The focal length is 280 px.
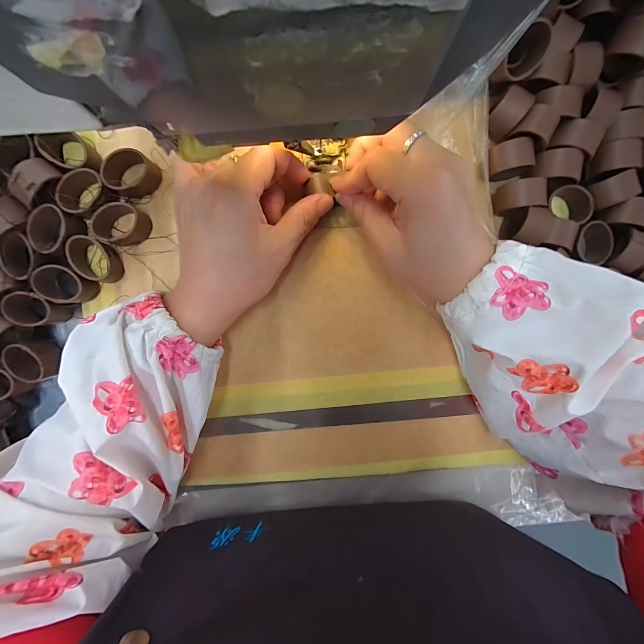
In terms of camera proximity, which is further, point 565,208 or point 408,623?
point 565,208

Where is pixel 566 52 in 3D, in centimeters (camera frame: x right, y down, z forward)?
(15.5, -17.1, 17.8)

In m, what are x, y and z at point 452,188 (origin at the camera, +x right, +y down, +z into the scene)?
(0.065, -0.067, 0.140)

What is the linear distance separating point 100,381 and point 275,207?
144 millimetres

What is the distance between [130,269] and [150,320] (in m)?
0.080

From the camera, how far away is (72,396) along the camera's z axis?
0.481 ft

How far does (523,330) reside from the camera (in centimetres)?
14.8

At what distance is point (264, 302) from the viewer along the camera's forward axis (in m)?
0.215

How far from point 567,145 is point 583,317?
0.435ft

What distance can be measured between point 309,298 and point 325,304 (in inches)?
0.53

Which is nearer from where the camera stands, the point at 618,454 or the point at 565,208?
the point at 618,454

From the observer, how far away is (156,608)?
0.141 metres

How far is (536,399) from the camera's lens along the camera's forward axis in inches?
6.44

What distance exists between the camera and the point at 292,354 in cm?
21.7

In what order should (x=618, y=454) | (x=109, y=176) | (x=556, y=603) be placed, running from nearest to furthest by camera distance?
(x=556, y=603) → (x=618, y=454) → (x=109, y=176)

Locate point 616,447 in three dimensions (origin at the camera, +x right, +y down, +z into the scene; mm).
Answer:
(169, 72, 161)

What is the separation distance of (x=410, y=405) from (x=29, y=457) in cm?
24.2

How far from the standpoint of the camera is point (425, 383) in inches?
8.67

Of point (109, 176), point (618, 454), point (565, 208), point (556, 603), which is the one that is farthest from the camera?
point (565, 208)

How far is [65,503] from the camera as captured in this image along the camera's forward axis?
154 mm

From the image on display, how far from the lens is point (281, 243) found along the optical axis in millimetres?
173

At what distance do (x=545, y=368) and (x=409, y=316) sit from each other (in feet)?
0.295

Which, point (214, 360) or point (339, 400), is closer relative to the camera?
point (214, 360)
